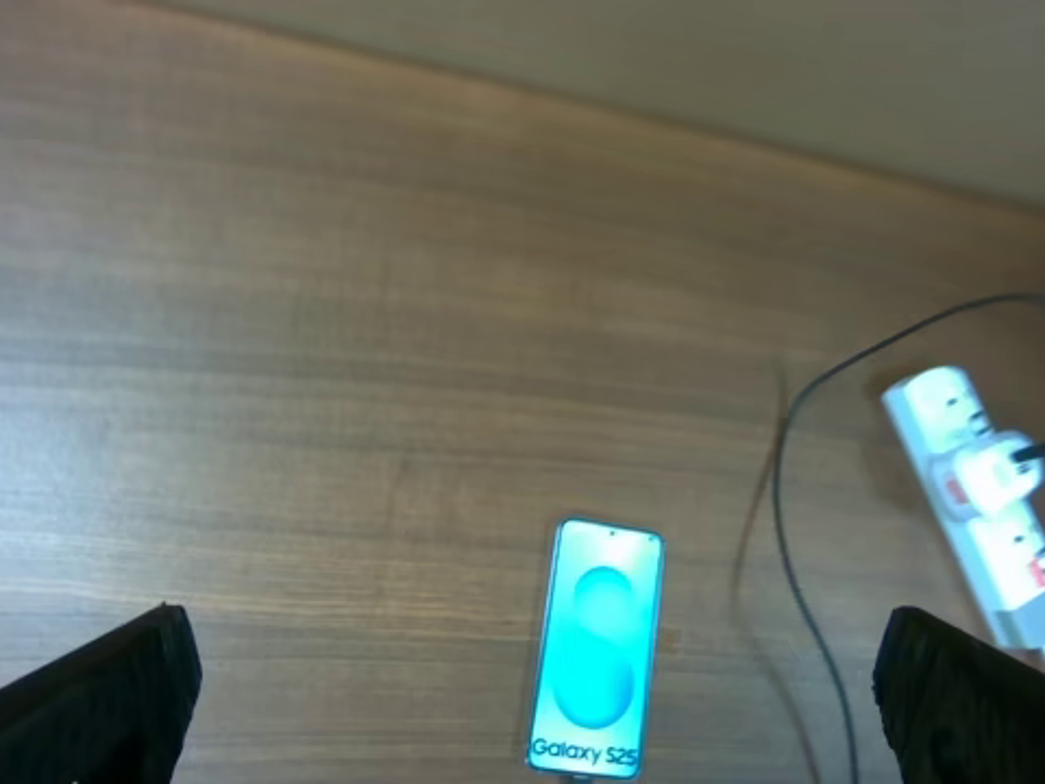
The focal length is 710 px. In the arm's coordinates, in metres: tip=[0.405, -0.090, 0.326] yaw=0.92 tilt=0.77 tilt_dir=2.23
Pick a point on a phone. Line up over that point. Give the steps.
Phone: pixel (610, 556)
Spot straight below the gripper: (400, 606)
Gap right in the picture: about 0.128 m
Gap up in the picture: about 0.031 m
Picture right, in the arm's axes = (cos(yaw), sin(yaw)) = (cos(0.92), sin(0.92)) = (0.606, 0.796)
Picture up, in the arm's axes = (-sin(yaw), cos(yaw)) = (-0.796, 0.606)
Move = gap right * picture right + gap up * picture up = 0.128 * (0.606, 0.796) + 0.031 * (-0.796, 0.606) = (0.053, 0.121) m
Target = tip + move = (0.405, -0.090) + (0.053, 0.121) = (0.458, 0.031) m
Distance to move = sqrt(0.053^2 + 0.121^2) = 0.132 m
Lined up to begin with (within 0.02 m)? 0.132 >= 0.02, so no
